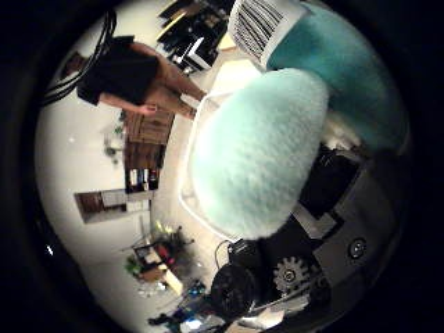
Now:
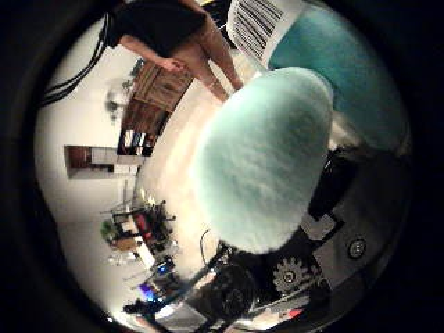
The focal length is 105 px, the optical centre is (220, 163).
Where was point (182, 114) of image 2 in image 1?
[175, 144]
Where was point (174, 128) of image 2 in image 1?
[172, 158]
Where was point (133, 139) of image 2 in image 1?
[138, 176]
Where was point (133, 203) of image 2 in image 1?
[152, 235]
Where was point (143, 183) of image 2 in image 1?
[157, 215]
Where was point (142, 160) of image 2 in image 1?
[151, 194]
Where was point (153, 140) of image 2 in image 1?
[156, 173]
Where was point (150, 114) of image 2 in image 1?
[147, 151]
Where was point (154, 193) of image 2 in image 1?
[170, 222]
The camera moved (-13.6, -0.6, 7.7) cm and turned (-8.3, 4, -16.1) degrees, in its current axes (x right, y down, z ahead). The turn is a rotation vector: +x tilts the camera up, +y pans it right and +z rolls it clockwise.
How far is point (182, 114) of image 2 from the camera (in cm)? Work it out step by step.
Match in image 1: (175, 144)
Lens distortion: too large to triangulate
Estimated depth ~ 165.5 cm
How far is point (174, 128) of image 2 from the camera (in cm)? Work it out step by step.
Match in image 1: (172, 158)
Lens distortion: small
Without the rotation = (172, 158) rotated by (8.3, -4, 16.1) degrees = (167, 127)
Shift in x = 167 - 174 = -7 px, too small to triangulate
Estimated depth ~ 176.0 cm
